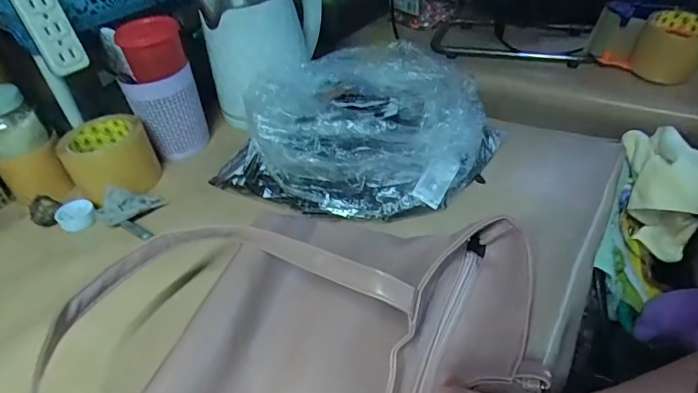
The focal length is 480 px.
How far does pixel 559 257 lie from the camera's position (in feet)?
1.631

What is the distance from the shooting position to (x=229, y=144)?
0.669 metres

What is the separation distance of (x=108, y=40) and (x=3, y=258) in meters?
0.286

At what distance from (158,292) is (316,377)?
0.590ft

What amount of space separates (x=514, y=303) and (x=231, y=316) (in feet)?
0.753

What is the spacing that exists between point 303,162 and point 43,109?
459mm

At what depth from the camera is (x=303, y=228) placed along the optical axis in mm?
465

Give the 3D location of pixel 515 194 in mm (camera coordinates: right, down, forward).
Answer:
(193, -2, 555)

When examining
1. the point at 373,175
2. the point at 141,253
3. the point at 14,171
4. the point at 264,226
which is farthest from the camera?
the point at 14,171

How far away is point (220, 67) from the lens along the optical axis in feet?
2.169

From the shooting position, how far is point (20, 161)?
58.5 cm

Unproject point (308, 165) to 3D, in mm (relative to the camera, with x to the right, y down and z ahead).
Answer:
(-42, -33, 508)

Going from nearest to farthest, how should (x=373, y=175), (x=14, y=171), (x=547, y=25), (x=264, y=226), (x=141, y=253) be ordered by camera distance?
(x=141, y=253) < (x=264, y=226) < (x=373, y=175) < (x=14, y=171) < (x=547, y=25)

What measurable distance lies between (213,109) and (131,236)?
0.774ft

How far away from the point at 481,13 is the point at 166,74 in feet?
2.167

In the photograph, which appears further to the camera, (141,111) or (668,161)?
(141,111)

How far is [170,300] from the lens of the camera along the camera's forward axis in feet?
1.484

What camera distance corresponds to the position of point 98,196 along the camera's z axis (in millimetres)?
597

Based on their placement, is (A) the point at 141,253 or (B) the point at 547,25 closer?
(A) the point at 141,253

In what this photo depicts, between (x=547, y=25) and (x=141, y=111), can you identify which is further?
(x=547, y=25)

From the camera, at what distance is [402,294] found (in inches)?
13.44

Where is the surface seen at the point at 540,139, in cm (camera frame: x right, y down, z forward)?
(25.0, -7.5, 62.6)

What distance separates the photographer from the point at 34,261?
0.538 metres
